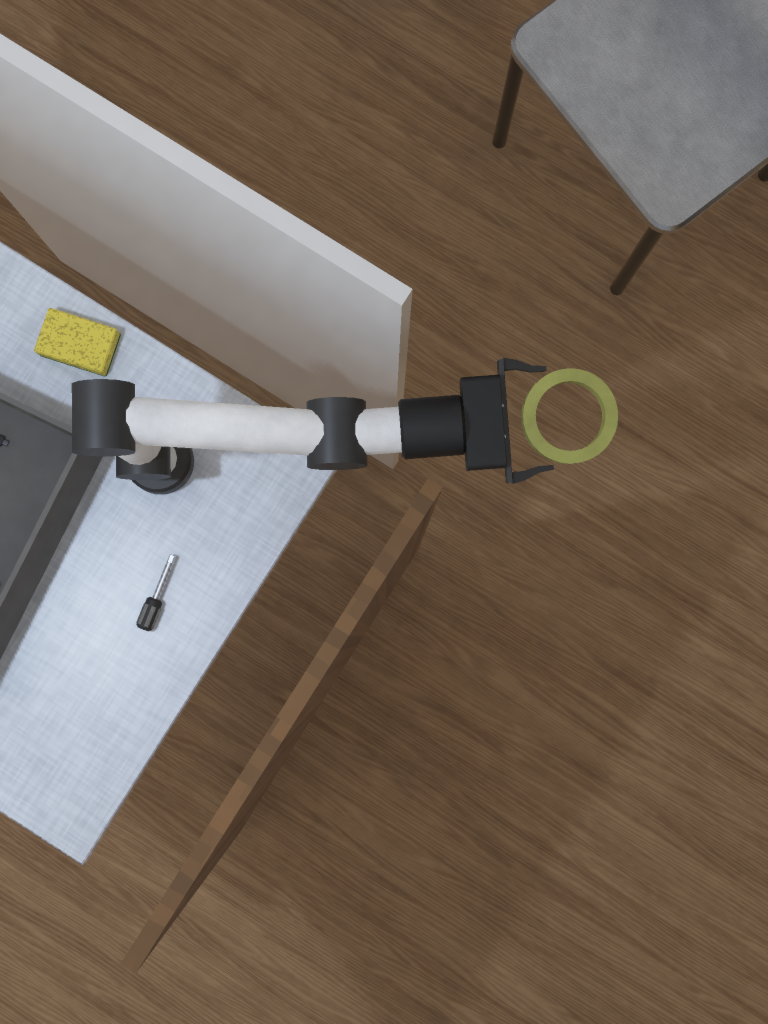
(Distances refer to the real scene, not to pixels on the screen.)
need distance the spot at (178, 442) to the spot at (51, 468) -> 0.41 m
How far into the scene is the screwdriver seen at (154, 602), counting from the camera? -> 1.77 m
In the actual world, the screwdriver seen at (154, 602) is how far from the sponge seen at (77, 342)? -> 0.35 m
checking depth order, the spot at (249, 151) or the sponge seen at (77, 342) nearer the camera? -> the sponge seen at (77, 342)
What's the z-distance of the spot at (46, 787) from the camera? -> 1.77 m
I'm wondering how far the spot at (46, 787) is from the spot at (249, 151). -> 1.48 m
